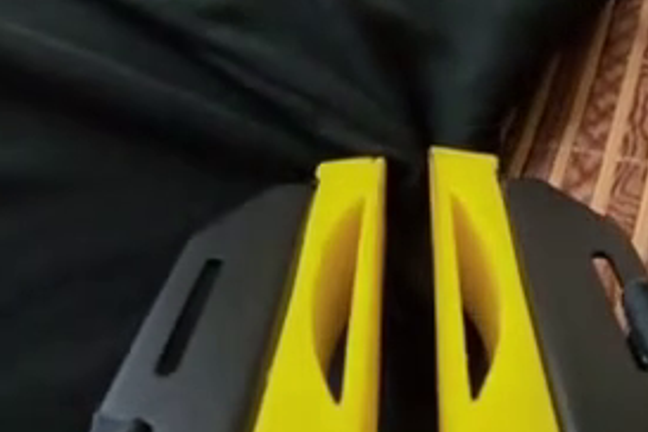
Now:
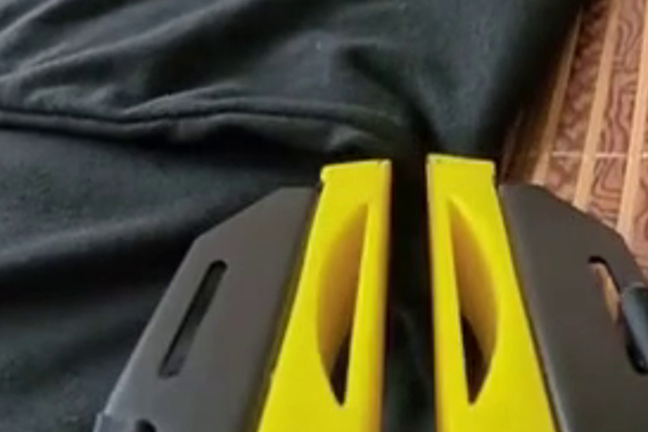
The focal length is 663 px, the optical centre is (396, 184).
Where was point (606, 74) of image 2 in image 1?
[633, 77]
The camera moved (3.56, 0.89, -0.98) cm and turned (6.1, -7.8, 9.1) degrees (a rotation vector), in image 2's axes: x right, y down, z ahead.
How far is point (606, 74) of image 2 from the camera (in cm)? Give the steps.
Same point in image 1: (633, 77)
Lens distortion: too large to triangulate
Depth by eye ≈ 22.1 cm
